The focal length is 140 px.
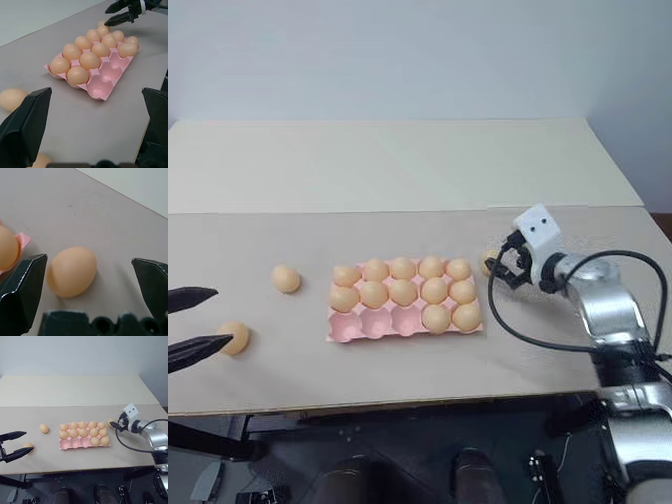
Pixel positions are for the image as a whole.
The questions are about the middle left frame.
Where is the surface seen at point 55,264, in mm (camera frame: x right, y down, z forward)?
(-22, 10, 106)

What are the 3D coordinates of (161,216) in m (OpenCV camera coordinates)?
(0.110, -0.050, 0.198)

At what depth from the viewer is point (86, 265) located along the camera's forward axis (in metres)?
0.108

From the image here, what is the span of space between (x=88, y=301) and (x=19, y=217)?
120mm

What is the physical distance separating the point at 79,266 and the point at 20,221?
9.7cm

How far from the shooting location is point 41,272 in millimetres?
84

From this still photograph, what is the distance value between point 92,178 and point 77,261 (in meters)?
0.175

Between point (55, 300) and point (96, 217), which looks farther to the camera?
point (96, 217)

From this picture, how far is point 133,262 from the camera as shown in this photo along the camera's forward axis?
10.2 cm

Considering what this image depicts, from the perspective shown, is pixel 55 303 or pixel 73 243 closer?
pixel 55 303

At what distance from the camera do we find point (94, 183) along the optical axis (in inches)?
8.64

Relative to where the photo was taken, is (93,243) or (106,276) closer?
(106,276)

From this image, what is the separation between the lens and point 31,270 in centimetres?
6.9

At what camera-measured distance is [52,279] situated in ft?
0.342

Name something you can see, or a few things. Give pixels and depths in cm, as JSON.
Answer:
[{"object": "loose tan-orange oval egg", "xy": [71, 271], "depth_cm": 10.2}]

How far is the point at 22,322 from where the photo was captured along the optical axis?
0.062 metres

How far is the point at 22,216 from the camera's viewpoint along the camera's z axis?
0.526 feet
